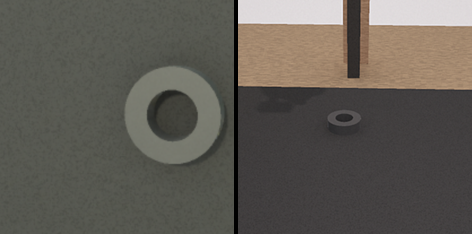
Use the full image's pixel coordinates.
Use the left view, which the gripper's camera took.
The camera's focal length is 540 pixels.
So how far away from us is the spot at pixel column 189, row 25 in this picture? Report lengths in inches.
13.3 inches
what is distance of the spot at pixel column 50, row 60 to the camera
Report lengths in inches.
14.5 inches
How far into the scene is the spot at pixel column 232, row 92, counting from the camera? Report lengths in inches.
13.1 inches
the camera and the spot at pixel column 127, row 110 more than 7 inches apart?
yep
